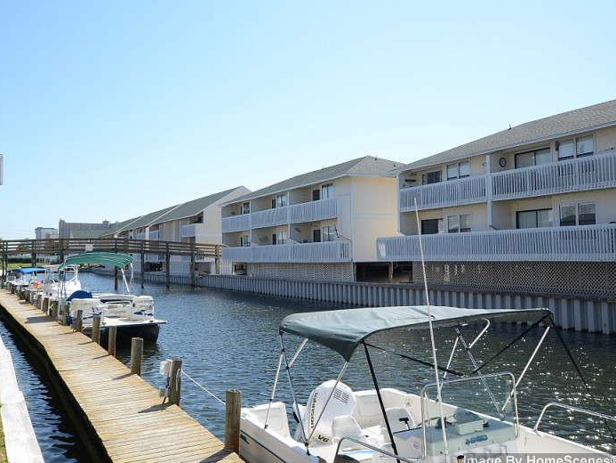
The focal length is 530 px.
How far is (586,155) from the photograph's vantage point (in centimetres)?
2479

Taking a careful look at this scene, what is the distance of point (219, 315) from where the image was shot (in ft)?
104

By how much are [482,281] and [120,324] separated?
19429 mm

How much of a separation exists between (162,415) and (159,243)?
52.8 m

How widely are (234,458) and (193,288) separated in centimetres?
4984

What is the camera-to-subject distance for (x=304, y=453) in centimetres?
744

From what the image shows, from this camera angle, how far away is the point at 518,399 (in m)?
13.2

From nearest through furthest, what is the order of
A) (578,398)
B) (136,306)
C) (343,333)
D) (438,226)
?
(343,333)
(578,398)
(136,306)
(438,226)

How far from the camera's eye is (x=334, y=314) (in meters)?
8.24

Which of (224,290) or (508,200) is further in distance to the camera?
(224,290)

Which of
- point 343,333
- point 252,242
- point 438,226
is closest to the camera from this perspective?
point 343,333

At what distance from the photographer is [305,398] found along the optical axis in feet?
44.3

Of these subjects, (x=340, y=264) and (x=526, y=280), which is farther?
(x=340, y=264)

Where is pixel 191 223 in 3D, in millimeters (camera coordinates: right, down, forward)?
(-15670, -1133, 70275)

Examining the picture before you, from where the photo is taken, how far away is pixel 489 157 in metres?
28.7

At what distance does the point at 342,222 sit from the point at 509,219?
1261 cm

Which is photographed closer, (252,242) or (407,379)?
(407,379)

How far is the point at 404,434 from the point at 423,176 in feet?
95.8

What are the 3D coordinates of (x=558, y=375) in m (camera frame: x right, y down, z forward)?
(7.37, 4.23, 15.68)

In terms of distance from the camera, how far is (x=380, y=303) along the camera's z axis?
106 feet

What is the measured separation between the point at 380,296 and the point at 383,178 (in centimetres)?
1080

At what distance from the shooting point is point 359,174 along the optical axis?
1472 inches

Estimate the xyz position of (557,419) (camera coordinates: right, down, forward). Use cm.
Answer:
(551, 415, 1177)
